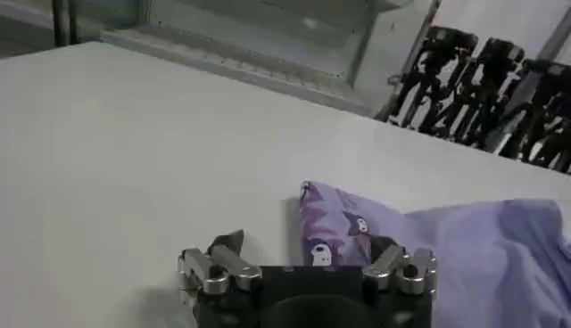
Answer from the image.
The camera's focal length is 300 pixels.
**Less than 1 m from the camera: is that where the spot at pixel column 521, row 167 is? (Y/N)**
Y.

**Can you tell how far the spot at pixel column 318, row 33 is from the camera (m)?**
1.259 m.

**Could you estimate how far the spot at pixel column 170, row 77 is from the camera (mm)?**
505 mm.

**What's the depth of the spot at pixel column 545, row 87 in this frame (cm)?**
123.6 cm.

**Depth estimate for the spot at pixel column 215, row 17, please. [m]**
1.208 m.

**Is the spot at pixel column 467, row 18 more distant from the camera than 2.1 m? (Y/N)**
N.

